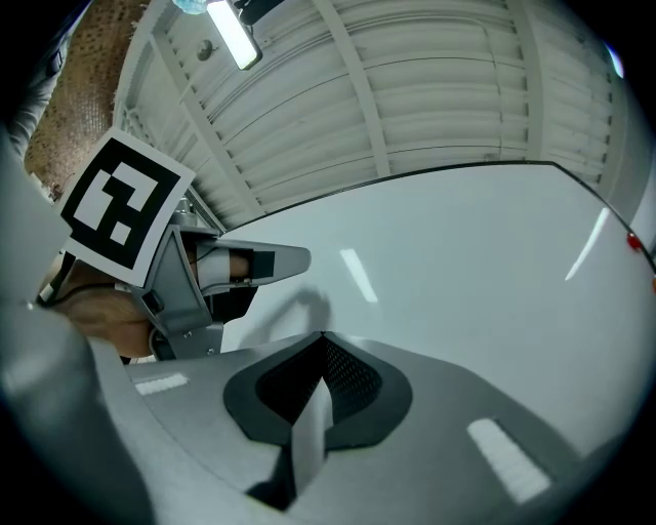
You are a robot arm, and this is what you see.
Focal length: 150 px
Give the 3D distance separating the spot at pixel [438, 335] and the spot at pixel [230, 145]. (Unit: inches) 87.6
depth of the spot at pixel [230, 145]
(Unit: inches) 55.1
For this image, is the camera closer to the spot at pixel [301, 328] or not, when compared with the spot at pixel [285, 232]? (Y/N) Y.
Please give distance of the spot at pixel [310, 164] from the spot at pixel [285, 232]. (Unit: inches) 55.2
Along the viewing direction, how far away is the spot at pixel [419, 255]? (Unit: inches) 5.7
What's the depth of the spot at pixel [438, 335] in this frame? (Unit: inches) 3.6
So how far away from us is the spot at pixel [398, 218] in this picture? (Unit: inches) 7.8
